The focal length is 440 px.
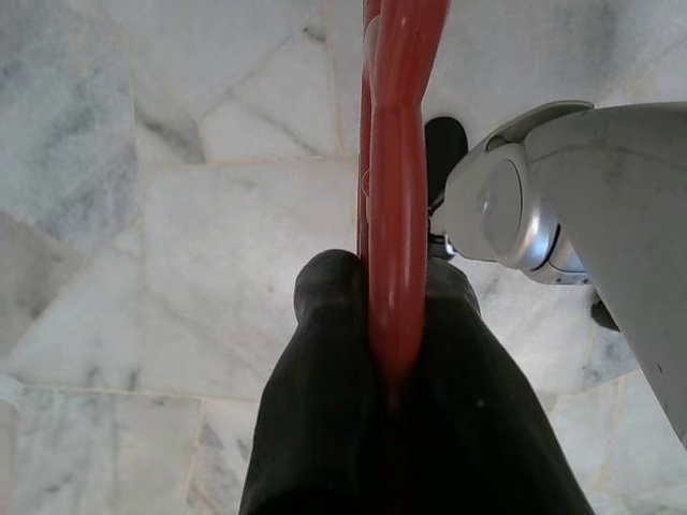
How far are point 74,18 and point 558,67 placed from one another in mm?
640

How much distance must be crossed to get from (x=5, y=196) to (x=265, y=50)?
453mm

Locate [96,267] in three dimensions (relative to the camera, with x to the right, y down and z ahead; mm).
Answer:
(-391, 17, 668)

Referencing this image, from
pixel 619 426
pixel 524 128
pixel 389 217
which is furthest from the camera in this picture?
pixel 619 426

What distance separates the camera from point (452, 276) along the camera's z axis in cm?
8.0

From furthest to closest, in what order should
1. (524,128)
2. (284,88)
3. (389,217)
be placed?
(284,88) > (524,128) > (389,217)

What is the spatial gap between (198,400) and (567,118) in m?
0.68

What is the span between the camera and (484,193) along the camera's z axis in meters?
0.30

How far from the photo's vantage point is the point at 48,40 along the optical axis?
1.942 ft

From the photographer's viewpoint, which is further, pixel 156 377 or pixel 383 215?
pixel 156 377

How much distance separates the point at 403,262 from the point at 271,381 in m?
0.03

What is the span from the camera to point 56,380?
2.371 ft

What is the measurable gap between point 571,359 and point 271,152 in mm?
535

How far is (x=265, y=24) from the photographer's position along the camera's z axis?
0.57m

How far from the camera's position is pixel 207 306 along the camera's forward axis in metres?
0.67

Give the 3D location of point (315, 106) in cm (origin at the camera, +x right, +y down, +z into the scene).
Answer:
(-4.6, -20.2, 58.6)

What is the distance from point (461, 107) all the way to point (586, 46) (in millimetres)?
167

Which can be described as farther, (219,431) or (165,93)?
(219,431)

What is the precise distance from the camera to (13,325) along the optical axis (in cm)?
70.3

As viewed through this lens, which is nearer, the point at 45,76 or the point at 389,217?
the point at 389,217

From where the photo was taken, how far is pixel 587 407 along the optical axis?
67.0 centimetres

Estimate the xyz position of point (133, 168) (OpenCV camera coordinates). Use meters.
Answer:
(-0.312, -0.127, 0.627)

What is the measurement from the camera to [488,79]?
0.56 m
